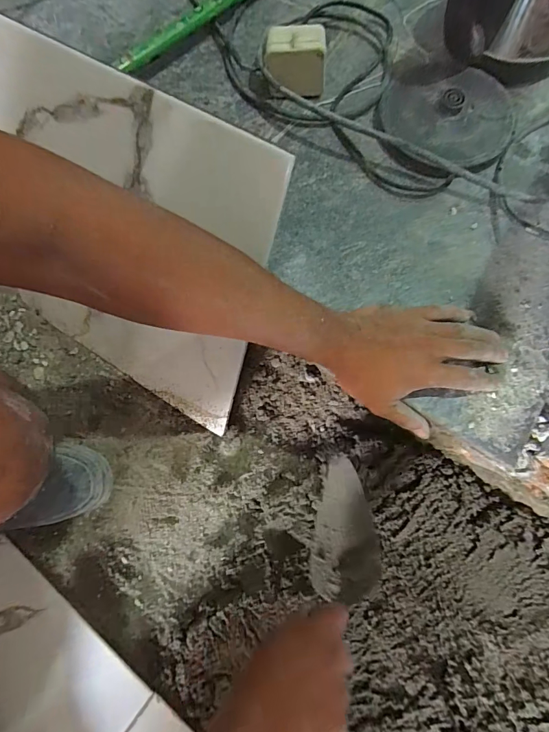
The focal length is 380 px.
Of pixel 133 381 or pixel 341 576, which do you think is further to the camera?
pixel 133 381

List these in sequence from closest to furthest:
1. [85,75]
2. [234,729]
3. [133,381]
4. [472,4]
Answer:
[234,729]
[85,75]
[472,4]
[133,381]

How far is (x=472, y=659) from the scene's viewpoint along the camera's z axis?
1.526ft

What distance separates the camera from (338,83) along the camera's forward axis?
1.484ft

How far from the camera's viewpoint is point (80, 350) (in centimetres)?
60.4

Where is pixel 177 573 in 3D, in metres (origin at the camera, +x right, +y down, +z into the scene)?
(-0.128, 0.274, 0.523)

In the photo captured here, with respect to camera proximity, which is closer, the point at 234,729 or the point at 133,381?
the point at 234,729

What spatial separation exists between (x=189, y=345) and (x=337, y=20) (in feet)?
1.49

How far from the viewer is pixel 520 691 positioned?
1.479 ft

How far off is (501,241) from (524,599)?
0.43 m

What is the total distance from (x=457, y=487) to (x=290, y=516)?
0.23 meters

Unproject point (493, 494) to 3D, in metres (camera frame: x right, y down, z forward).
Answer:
(0.291, 0.170, 0.510)

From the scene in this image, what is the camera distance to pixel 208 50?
18.73 inches

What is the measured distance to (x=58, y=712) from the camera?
18.42 inches

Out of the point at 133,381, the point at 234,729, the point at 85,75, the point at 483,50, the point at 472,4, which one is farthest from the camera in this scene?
the point at 133,381

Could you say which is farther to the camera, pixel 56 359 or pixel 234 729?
pixel 56 359

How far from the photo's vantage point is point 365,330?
0.34 metres

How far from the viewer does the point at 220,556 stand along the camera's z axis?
0.53 m

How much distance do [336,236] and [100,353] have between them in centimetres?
40.4

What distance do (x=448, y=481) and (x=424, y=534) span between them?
0.07 meters

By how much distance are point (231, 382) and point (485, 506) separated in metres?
0.37

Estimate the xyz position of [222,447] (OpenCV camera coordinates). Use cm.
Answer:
(-7.4, 11.6, 55.8)

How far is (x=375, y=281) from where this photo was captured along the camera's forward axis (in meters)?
0.39
